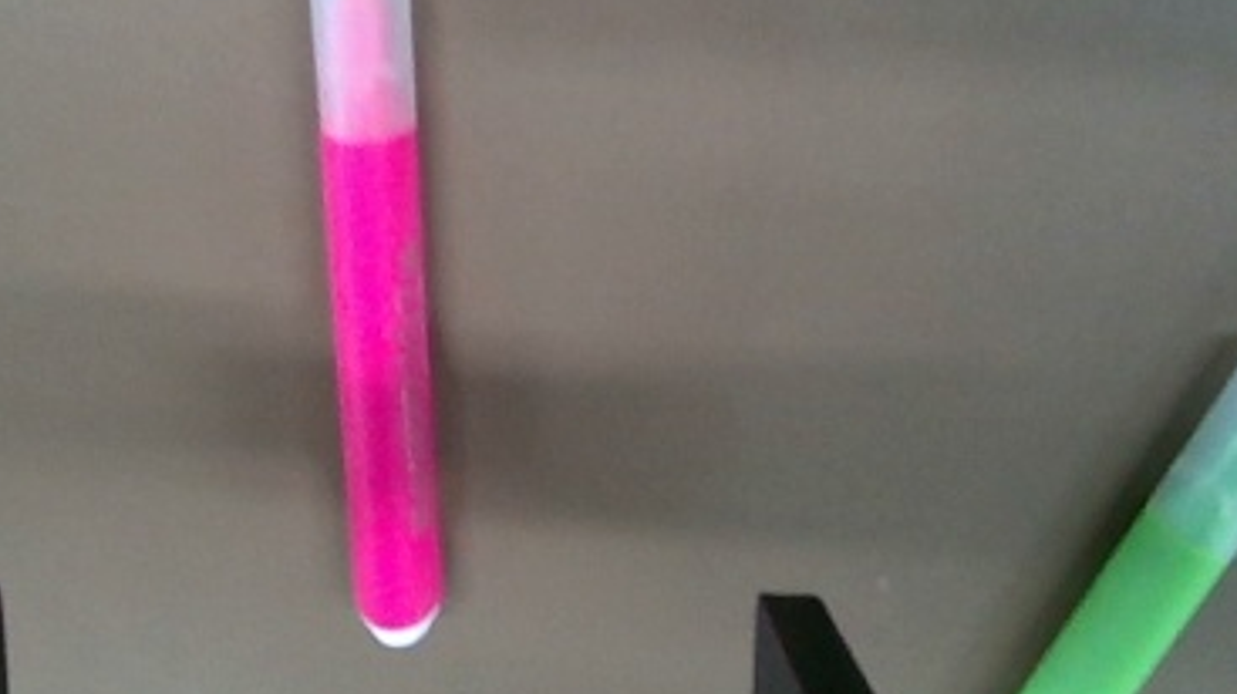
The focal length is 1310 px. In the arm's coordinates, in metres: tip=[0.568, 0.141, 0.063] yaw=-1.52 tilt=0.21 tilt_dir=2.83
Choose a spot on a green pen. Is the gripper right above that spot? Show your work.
Green pen: at (1164, 571)
Spot straight below the gripper: (440, 392)
Error right in the image: about 0.124 m
Error up in the image: about -0.028 m
Image right, in the arm's axes = (cos(yaw), sin(yaw)) = (cos(-1.52), sin(-1.52)) = (0.051, -0.999)
Image up, in the arm's axes = (-sin(yaw), cos(yaw)) = (0.999, 0.051)
Move = error right * image right + error up * image up = 0.124 * (0.051, -0.999) + (-0.028) * (0.999, 0.051) = (-0.022, -0.125) m
New position = tip + move = (0.568, 0.141) + (-0.022, -0.125) = (0.546, 0.016) m
Length of the move = sqrt((-0.022)^2 + (-0.125)^2) = 0.127 m
Lined up (within 0.02 m)? 0.127 >= 0.02, so no
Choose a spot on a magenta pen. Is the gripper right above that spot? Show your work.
Magenta pen: at (372, 348)
Spot straight below the gripper: (440, 392)
Error right in the image: about -0.010 m
Error up in the image: about 0.011 m
Image right, in the arm's axes = (cos(yaw), sin(yaw)) = (cos(-1.52), sin(-1.52)) = (0.051, -0.999)
Image up, in the arm's axes = (-sin(yaw), cos(yaw)) = (0.999, 0.051)
Move = error right * image right + error up * image up = -0.010 * (0.051, -0.999) + 0.011 * (0.999, 0.051) = (0.010, 0.011) m
New position = tip + move = (0.568, 0.141) + (0.010, 0.011) = (0.578, 0.152) m
Length of the move = sqrt(0.010^2 + 0.011^2) = 0.015 m
Lined up (within 0.02 m)? 0.015 < 0.02, so yes
